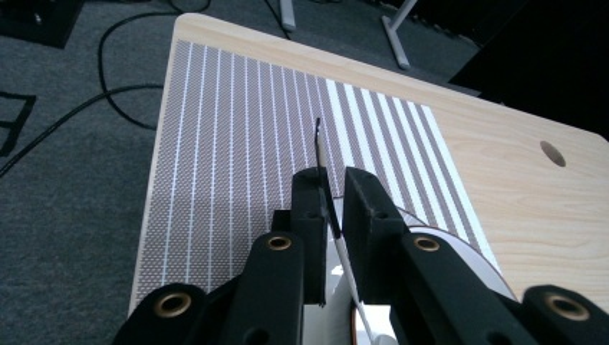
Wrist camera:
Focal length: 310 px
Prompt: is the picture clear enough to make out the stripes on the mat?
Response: yes, they're clear

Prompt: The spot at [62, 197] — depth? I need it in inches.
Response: 30.3

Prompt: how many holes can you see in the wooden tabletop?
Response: just one

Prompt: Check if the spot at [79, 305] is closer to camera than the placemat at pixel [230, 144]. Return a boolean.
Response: False

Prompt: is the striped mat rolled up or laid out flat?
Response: laid out flat

